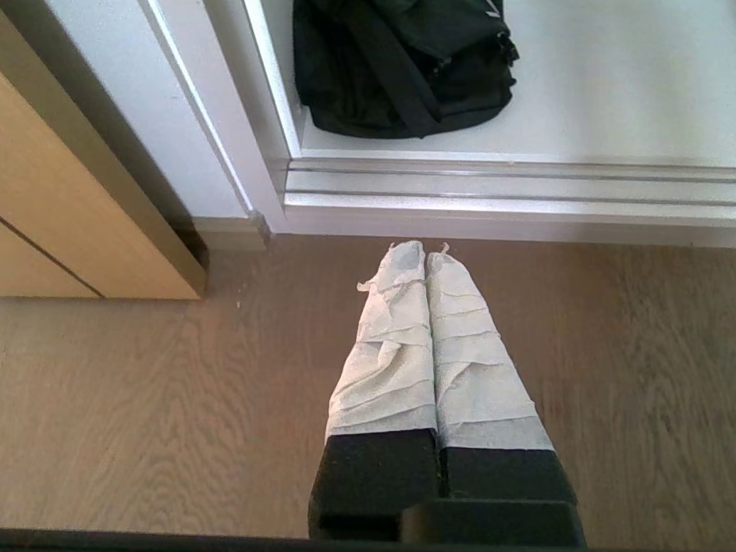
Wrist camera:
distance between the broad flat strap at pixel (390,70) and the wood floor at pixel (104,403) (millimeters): 627
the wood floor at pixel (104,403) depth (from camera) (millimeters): 727
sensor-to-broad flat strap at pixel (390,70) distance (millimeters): 712
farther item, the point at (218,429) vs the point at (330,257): point at (330,257)
